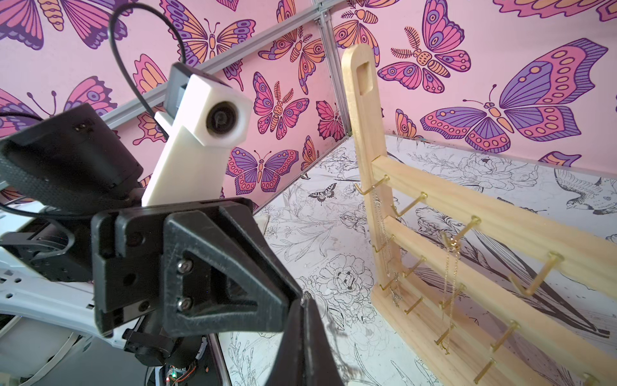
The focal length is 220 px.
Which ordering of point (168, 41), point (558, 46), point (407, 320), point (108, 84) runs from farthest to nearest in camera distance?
point (168, 41)
point (108, 84)
point (558, 46)
point (407, 320)

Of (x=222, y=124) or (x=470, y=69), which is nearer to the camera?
(x=222, y=124)

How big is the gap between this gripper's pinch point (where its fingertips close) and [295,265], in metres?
0.424

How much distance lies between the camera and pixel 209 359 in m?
0.414

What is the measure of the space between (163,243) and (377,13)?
70.8 centimetres

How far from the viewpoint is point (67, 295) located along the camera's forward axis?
0.959 ft

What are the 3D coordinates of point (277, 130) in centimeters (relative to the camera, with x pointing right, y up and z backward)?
(-8.7, 18.9, -74.6)

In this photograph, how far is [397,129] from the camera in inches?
29.21

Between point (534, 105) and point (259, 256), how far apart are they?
0.619 m

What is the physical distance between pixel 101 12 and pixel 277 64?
0.408 meters

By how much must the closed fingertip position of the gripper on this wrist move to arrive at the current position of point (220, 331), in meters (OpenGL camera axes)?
(-0.045, -0.021, -0.022)

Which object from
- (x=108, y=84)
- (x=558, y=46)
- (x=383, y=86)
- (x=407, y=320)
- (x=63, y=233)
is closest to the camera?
(x=63, y=233)

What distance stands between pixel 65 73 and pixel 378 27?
2.428 ft

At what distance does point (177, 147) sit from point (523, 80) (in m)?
0.623

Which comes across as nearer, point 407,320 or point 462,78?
point 407,320

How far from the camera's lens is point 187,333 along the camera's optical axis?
0.124m

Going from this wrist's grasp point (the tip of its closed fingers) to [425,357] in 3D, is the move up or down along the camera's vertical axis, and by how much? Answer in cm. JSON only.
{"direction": "down", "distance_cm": 17.0}

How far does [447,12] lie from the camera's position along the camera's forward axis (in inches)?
18.30

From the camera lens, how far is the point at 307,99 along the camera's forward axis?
30.55 inches

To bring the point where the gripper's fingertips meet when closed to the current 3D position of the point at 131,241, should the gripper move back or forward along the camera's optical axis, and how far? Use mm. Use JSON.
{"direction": "forward", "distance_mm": 18}

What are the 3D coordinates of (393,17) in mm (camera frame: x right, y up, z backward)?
(233, 409, -554)

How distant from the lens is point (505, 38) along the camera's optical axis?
418mm

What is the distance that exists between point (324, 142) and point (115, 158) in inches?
30.07

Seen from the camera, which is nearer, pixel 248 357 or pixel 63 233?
pixel 63 233

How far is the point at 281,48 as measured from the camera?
669 mm

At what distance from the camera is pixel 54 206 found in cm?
15.0

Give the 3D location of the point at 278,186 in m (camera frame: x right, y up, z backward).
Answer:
(-0.093, 0.011, -0.819)
